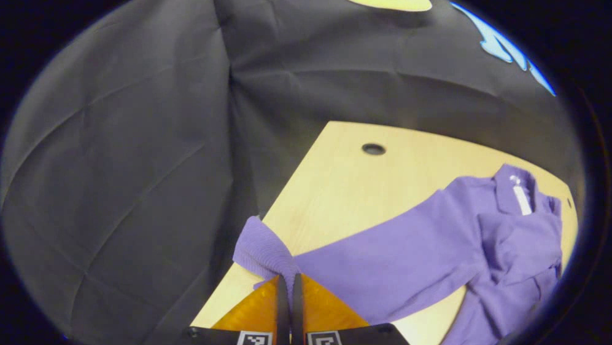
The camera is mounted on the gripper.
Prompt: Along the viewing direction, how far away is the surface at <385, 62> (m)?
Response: 0.445 m.

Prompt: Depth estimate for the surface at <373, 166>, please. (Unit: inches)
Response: 14.5 in.

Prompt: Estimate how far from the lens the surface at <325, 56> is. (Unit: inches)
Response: 20.2 in.

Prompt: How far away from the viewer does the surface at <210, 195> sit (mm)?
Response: 685 mm.

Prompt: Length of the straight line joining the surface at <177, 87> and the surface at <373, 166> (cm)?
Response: 65.9 cm.

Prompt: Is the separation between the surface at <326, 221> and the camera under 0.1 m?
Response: No.

